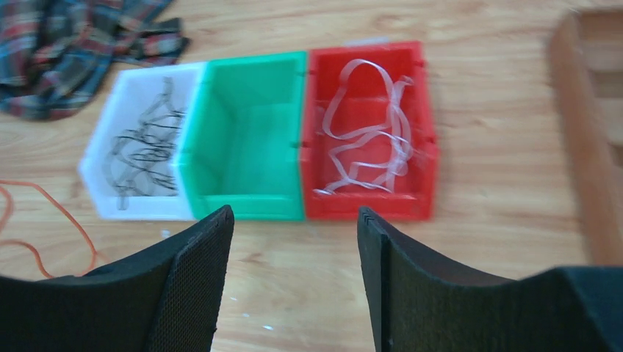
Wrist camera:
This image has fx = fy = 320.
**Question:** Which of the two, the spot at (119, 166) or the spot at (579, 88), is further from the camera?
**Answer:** The spot at (119, 166)

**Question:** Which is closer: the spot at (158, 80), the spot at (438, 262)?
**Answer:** The spot at (438, 262)

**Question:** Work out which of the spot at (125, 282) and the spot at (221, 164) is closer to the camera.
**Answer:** The spot at (125, 282)

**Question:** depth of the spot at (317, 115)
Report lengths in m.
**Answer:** 0.386 m

